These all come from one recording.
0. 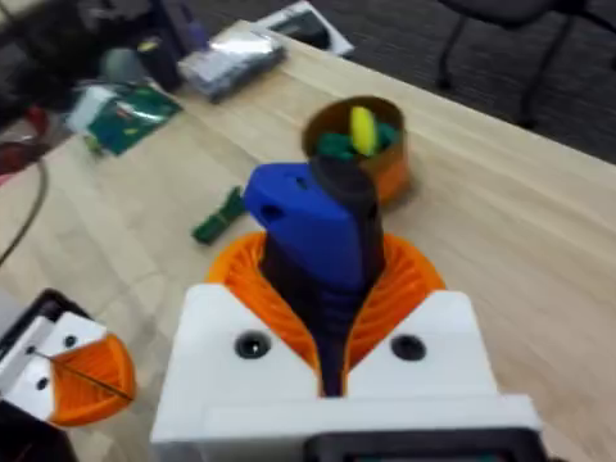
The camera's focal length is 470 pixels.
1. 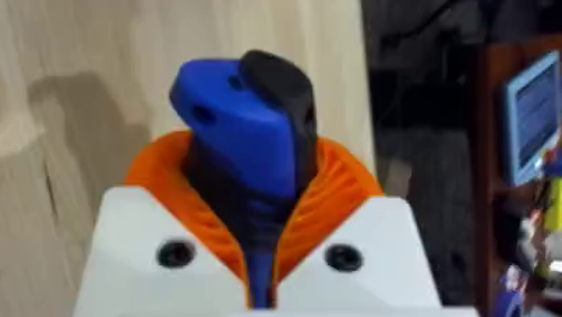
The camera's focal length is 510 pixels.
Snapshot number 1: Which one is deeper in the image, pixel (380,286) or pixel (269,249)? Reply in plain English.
It's pixel (269,249).
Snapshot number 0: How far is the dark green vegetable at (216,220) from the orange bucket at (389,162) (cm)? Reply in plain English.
I'd say 26.5 cm.
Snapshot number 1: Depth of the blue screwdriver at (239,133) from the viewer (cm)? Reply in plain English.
Roughly 15.2 cm from the viewpoint.
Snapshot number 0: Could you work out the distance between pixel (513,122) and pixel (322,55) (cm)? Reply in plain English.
Somewhere around 119.2 cm.
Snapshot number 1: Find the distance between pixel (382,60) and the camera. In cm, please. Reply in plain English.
Roughly 210.4 cm from the viewpoint.
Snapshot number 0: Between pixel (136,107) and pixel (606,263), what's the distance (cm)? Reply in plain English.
Around 86.6 cm.
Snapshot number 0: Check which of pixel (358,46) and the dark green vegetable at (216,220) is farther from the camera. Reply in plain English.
Looks like pixel (358,46).
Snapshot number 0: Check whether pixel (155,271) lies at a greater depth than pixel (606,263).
Yes
